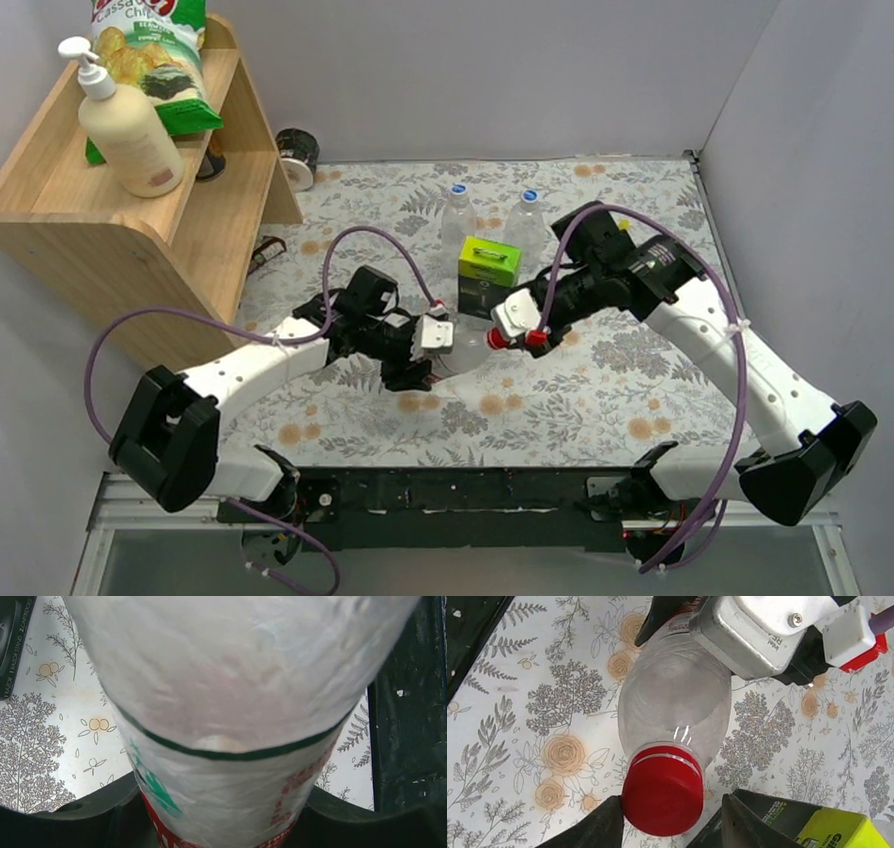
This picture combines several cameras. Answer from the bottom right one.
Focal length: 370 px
Prompt: Looking at the red cap at pixel (663,792), how wide is it in centimeters? Answer in a sentence.
Response: Side to side, the width of the red cap at pixel (663,792) is about 3.0 centimeters.

Prompt: Give the depth of the red cap at pixel (663,792) relative to the camera. Answer in centimeters. Answer in a sentence.
Response: From where the picture was taken, the red cap at pixel (663,792) is about 13.2 centimeters away.

